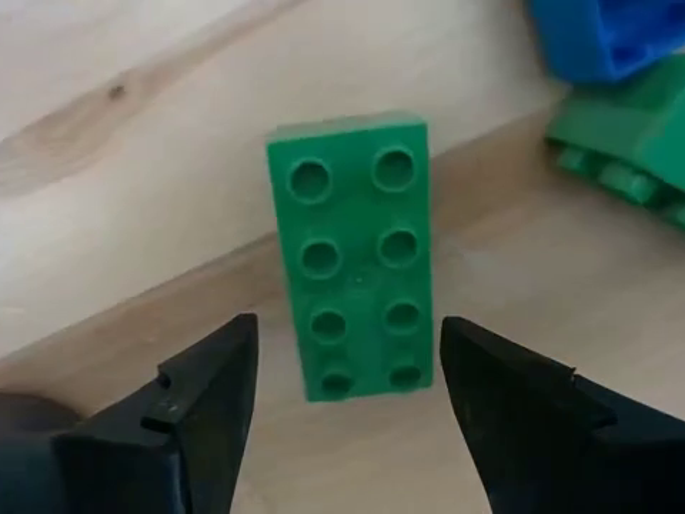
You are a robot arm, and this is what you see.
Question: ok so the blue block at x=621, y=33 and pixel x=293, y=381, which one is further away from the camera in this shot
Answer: pixel x=293, y=381

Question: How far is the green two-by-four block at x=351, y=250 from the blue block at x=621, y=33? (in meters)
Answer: about 0.063 meters

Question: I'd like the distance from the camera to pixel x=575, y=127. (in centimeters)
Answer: about 10.3 centimeters

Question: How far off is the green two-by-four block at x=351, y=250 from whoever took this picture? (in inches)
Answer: about 3.9 inches

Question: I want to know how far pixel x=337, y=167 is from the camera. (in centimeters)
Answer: about 9.2 centimeters

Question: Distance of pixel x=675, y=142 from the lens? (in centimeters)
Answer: about 8.6 centimeters

